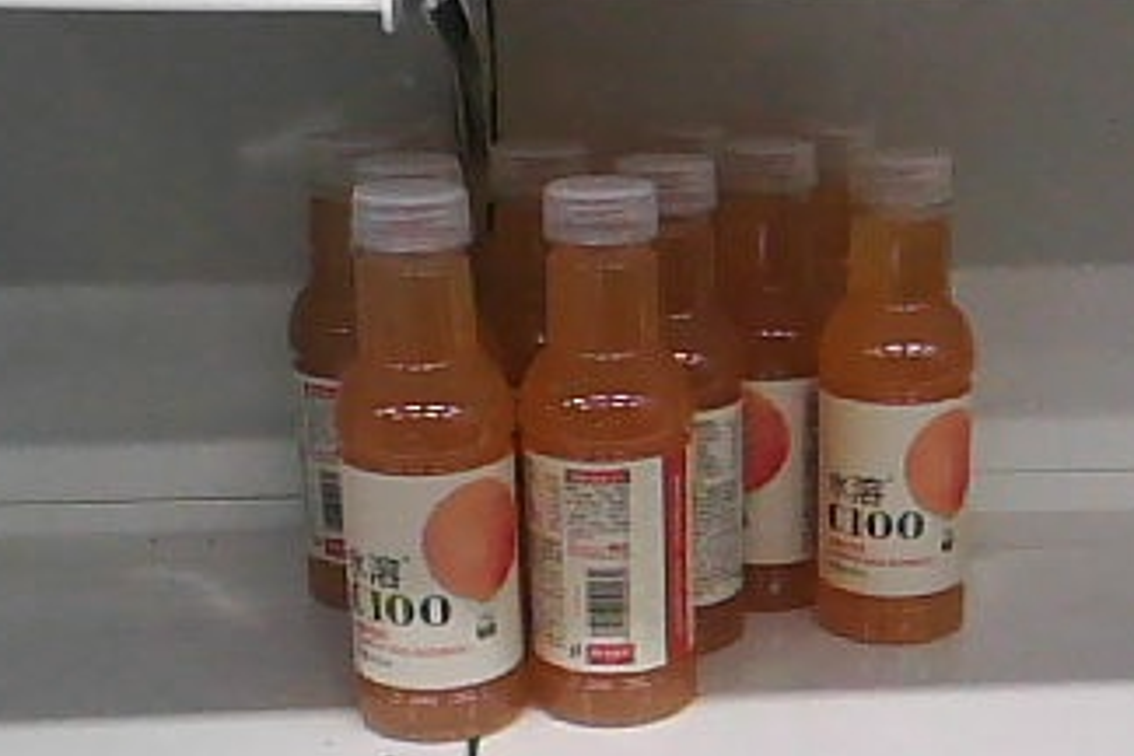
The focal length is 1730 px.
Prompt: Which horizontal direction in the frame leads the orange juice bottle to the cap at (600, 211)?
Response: Left

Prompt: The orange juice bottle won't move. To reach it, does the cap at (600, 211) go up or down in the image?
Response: Down

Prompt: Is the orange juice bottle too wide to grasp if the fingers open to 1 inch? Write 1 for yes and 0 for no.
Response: 1

